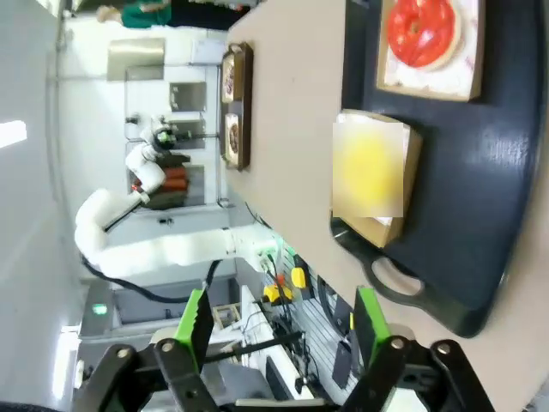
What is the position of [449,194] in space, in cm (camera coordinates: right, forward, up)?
(18.4, 29.2, 1.9)

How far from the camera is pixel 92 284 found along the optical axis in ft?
13.715

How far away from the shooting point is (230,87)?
881 millimetres

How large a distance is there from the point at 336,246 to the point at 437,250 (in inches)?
8.82

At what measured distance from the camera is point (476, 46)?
0.721 feet

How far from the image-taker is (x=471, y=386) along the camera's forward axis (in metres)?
0.073

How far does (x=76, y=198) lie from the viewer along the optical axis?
12.079ft

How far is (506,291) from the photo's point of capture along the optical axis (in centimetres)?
23.3

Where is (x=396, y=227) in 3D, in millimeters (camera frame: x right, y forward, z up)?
(145, 353, -18)

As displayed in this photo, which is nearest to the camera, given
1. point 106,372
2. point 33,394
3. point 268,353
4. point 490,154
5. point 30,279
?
point 106,372

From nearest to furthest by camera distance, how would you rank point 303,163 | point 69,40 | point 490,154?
point 490,154 < point 303,163 < point 69,40

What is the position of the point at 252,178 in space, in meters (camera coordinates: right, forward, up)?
(-0.065, 0.897, 0.097)

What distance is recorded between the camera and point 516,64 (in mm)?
193

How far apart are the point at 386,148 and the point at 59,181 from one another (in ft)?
14.003

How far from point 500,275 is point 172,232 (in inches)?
177.93

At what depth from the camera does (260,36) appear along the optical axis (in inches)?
29.28

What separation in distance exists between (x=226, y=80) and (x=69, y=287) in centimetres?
394.6

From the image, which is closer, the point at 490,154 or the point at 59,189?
the point at 490,154

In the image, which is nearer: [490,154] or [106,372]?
[106,372]

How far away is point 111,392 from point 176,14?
2.859m

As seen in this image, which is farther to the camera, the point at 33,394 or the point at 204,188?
the point at 204,188

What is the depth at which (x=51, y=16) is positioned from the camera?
2452 millimetres

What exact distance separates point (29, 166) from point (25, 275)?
1.121 metres
